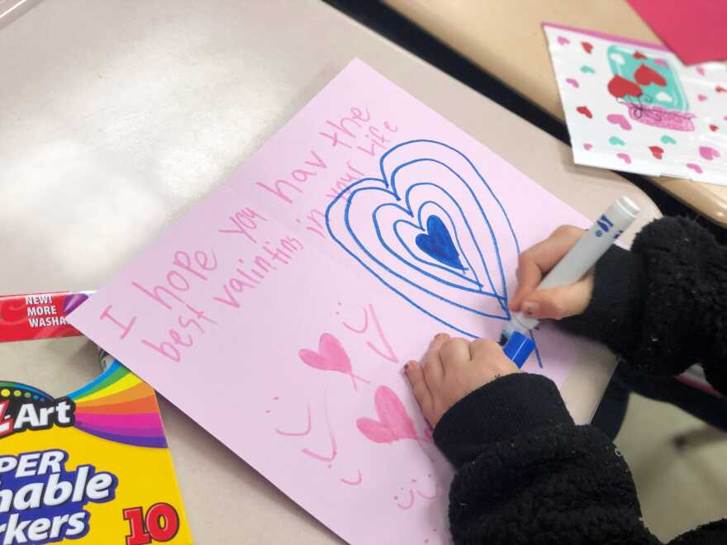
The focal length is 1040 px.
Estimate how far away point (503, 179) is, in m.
0.728
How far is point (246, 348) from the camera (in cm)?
60.7
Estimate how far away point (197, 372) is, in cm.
59.5
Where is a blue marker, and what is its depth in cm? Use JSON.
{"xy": [571, 272], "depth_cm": 66.0}
